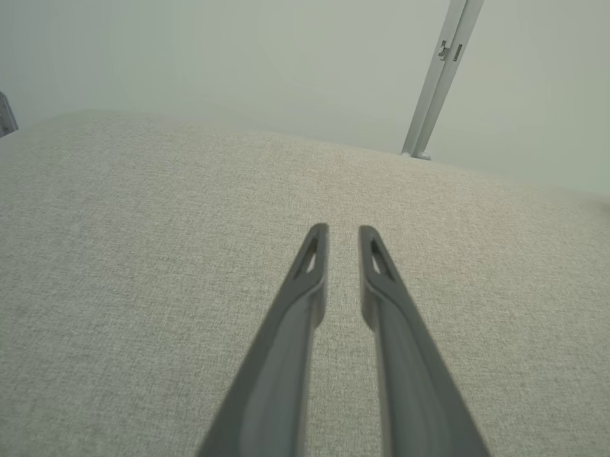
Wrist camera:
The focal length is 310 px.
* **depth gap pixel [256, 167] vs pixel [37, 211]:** 8.5 cm
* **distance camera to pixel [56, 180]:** 29.0 cm
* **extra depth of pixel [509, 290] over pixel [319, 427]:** 7.8 cm
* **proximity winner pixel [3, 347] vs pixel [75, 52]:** pixel [3, 347]
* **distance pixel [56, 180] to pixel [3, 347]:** 16.7 cm
